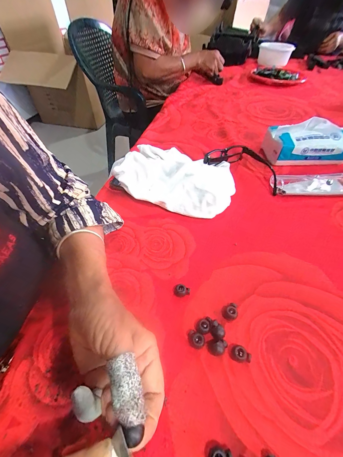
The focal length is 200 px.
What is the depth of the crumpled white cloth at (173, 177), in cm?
39.6
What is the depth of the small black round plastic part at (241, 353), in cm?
20.9
